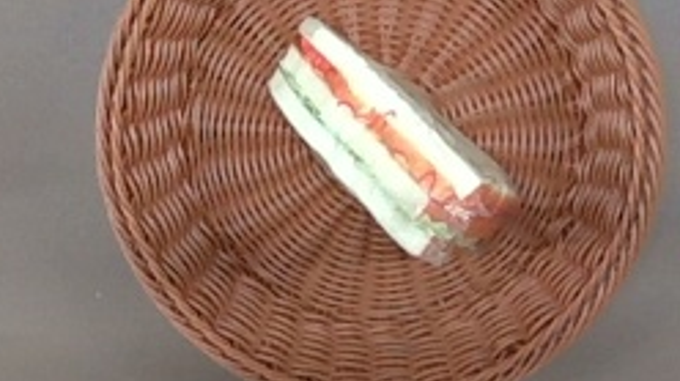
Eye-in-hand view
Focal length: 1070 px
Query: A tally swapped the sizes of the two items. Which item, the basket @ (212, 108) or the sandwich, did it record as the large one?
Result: the sandwich
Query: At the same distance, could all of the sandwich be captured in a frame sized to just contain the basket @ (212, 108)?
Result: yes
